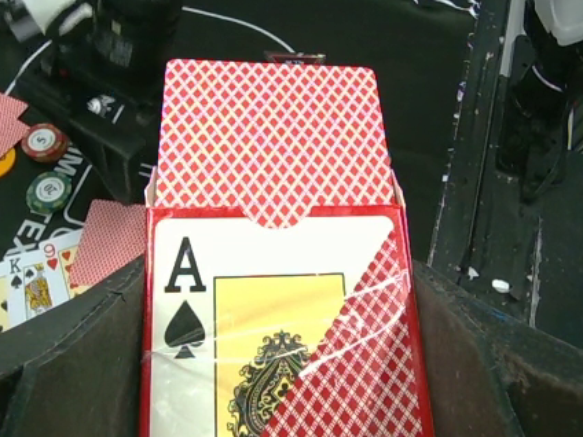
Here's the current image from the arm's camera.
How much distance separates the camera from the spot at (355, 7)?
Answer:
Close to 26.1 inches.
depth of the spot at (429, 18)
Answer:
The spot at (429, 18) sits about 26.1 inches away.
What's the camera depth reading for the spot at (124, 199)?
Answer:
It's 17.3 inches away.
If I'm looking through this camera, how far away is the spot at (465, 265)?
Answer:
About 20.6 inches.
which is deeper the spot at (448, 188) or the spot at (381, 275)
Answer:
The spot at (448, 188), by depth.
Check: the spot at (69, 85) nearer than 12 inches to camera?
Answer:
Nope
